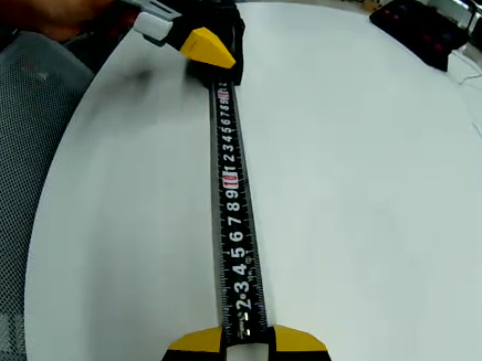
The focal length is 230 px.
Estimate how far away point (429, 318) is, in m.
0.123
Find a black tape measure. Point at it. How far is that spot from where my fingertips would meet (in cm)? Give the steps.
Where the fingertips would meet: at (254, 318), depth ~ 12.5 cm
Black tape measure: at (243, 319), depth ~ 10.7 cm
Forward = object depth - fingertip depth = 10.7 - 12.5 = -1.8 cm
Right of the fingertips ~ -0.6 cm
Down from the fingertips ~ -0.9 cm
Distance = sqrt(forward**2 + right**2 + down**2) = sqrt((-1.8)**2 + (-0.6)**2 + (-0.9)**2) = 2.1 cm
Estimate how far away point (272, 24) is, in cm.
29.7
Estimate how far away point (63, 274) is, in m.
0.139
